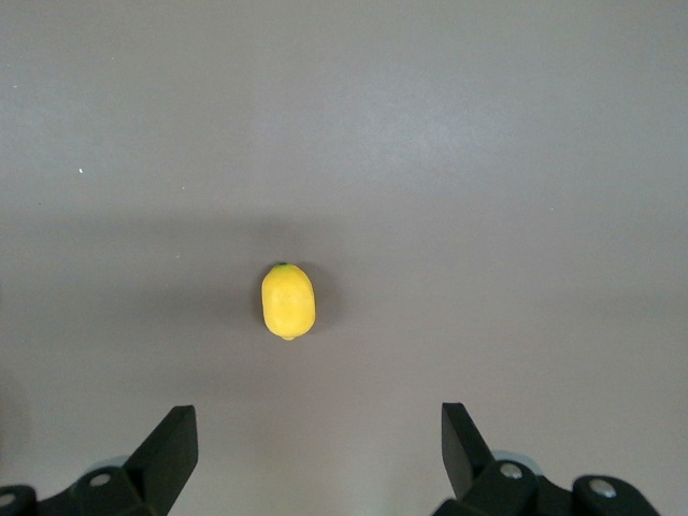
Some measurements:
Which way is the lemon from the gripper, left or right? left
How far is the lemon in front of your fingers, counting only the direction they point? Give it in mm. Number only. 303
